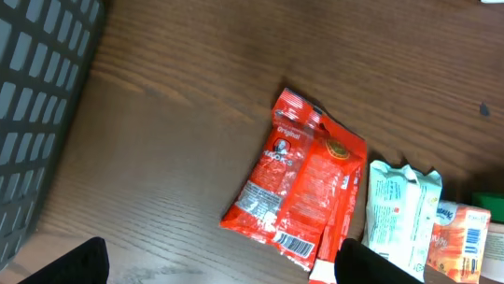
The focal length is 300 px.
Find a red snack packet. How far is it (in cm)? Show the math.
Position in the image: (297, 197)
Edge pixels: (275, 246), (333, 120)
Apparent span = sqrt((333 - 275)^2 + (246 - 120)^2) = 139 px
Real span: about 15.1 cm
Depth = focal length * real span / apparent span = 300 * 15.1 / 139 = 32.6 cm
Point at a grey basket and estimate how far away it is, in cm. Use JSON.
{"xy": [8, 30], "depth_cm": 19.1}
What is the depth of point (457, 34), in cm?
34.5
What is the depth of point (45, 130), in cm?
28.1
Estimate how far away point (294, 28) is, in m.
0.349
